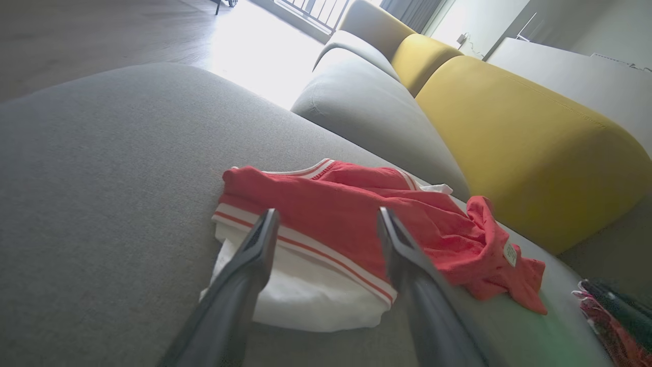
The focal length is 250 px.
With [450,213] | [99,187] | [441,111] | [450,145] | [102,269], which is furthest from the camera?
[441,111]

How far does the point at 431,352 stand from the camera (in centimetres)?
6.1

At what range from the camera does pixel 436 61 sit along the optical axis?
5.154ft

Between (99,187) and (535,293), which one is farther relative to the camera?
(535,293)

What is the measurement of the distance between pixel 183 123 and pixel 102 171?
0.103 meters

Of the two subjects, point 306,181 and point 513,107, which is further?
point 513,107

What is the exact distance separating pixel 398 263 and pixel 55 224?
20.5 centimetres

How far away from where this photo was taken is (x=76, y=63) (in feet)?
2.651

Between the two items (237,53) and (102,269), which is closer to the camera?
(102,269)

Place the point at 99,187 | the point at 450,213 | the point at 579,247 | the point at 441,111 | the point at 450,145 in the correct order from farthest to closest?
the point at 441,111 > the point at 450,145 > the point at 579,247 > the point at 450,213 > the point at 99,187

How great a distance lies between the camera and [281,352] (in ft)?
0.524

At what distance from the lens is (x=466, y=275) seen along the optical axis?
9.51 inches

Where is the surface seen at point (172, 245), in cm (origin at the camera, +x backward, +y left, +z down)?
(-17.1, 10.7, 3.5)

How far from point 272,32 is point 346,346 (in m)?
2.929

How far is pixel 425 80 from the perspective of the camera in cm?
162.4

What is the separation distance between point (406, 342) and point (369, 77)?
1.063 metres

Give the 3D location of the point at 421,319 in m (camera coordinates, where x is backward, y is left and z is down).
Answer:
(-0.066, -0.025, 0.033)

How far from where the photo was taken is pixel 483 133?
0.865 m

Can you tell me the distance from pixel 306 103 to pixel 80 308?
0.608 m

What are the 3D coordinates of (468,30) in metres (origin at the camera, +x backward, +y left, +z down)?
(-1.984, -1.157, -1.343)

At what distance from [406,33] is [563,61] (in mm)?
1700

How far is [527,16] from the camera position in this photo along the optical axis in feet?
4.778

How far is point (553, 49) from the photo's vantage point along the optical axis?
1152 mm
